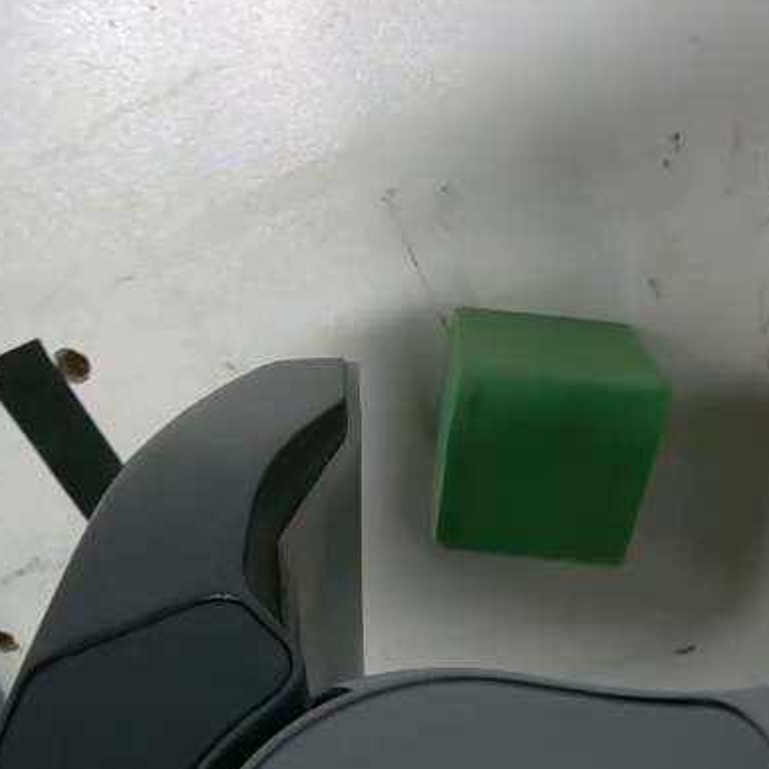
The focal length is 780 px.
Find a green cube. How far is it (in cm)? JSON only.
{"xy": [557, 404], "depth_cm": 14.6}
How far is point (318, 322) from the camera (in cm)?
18.6
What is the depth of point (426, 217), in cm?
17.1
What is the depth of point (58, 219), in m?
0.18
